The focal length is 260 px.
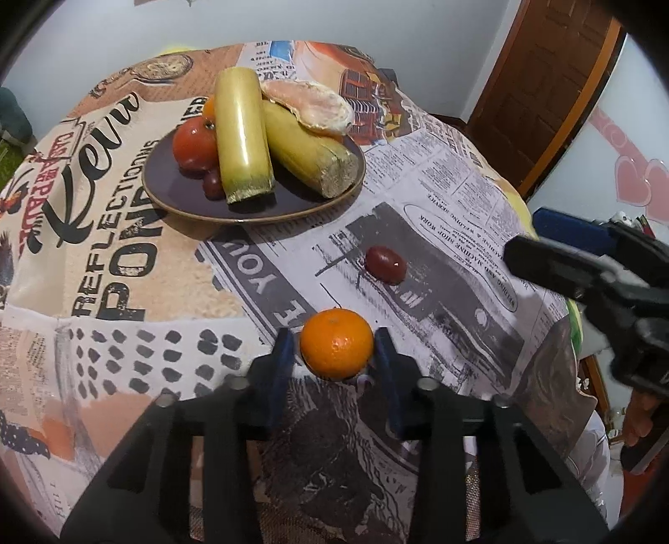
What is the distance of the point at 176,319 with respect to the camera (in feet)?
0.404

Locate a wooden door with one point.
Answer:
[544,84]

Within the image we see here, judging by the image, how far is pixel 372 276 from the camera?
0.543ft

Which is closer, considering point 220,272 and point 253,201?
point 220,272

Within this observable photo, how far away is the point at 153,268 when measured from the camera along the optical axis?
0.137 meters

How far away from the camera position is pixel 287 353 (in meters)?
0.101

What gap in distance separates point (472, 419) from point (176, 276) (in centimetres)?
16.5

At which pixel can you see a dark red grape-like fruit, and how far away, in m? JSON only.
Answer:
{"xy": [385, 265], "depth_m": 0.159}

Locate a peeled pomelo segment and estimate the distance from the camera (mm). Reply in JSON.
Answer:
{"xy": [309, 105], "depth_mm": 164}

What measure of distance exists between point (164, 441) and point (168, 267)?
0.121 metres

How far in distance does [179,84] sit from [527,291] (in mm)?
552

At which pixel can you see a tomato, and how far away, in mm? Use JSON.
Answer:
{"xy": [195, 143], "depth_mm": 154}

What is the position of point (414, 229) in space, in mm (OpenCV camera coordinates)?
(64, -32, 200)

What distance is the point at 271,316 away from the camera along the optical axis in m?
0.135

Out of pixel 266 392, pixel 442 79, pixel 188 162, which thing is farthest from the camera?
pixel 442 79

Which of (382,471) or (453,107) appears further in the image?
(453,107)

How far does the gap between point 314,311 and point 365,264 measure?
4.7 centimetres

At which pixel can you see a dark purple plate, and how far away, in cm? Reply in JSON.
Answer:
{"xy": [175, 192], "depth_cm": 15.5}

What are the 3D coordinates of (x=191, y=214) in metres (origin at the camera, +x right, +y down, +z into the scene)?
(-0.087, -0.034, 0.136)

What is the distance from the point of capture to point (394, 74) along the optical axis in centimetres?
108.7

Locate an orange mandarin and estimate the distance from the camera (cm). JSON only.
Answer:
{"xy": [337, 344], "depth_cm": 10.5}

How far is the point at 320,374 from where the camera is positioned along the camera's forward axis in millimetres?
109

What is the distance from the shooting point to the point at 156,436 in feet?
0.153
